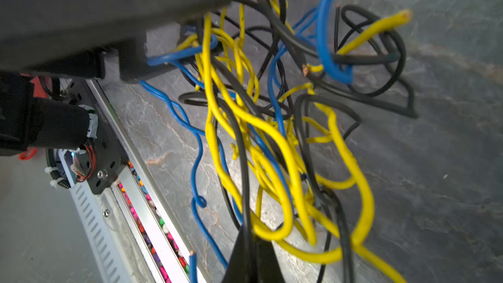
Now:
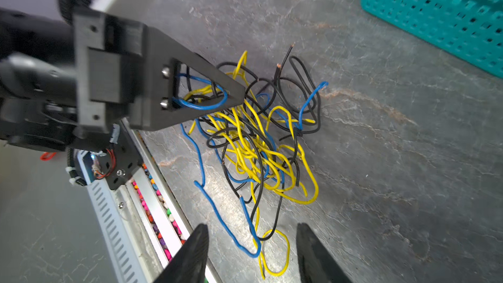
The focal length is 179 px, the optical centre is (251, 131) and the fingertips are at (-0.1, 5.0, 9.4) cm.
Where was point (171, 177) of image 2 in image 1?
[161, 178]
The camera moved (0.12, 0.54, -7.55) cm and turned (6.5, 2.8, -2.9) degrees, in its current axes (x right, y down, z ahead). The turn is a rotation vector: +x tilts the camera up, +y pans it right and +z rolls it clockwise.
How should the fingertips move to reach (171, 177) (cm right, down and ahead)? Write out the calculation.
Match in image 1: (161, 178)
Lens distortion: small
Without the rotation = (161, 178) rotated by (-6.5, -2.8, 2.9) degrees = (143, 197)
Shift in x = 143 - 171 = -28 px
Pixels from centre = 143 - 251 = -108 px
Depth = (focal length * move right - pixels from centre * move ahead) / shift = (179 * 0.12 - (-108) * (-7.55)) / (-28) = (21.48 - 815.4) / (-28) = -793.92 / (-28) = 28.4 cm
Right of the camera: about -12.8 cm
Down from the camera: about 6.8 cm
From the fingertips = (right, down, depth) - fingertips = (-12.8, 6.8, 28.4) - (-0.1, 5.0, 9.4) = (-12.7, 1.8, 19.0) cm
Between the fingers? no
